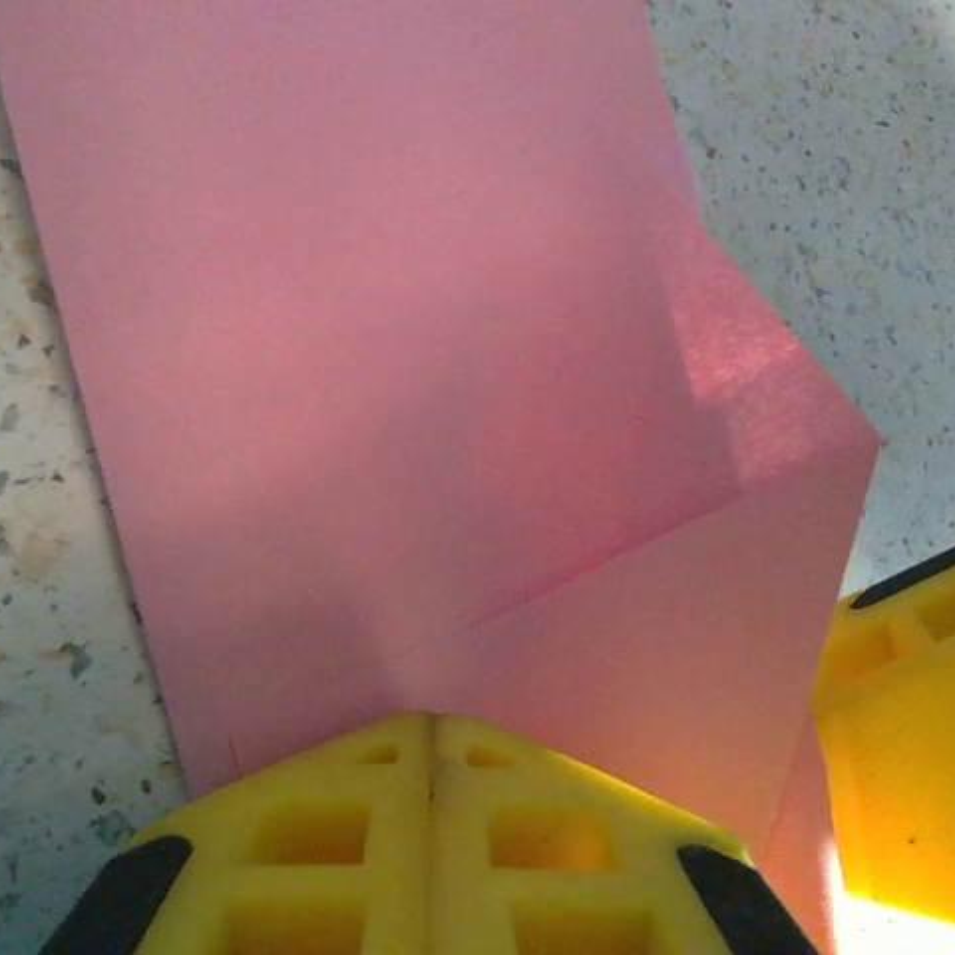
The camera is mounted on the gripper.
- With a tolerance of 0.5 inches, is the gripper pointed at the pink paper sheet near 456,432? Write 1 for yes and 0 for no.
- 0
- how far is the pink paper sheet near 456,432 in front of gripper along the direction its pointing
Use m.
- Roughly 0.032 metres ahead of the tips.
